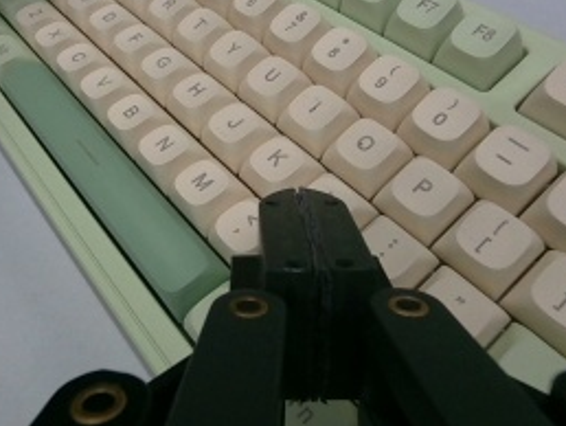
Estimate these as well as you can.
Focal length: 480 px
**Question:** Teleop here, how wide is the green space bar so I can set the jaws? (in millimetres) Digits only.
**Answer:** 18

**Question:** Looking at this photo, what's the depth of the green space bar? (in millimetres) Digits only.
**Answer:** 121

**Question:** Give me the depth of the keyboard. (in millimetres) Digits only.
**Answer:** 154

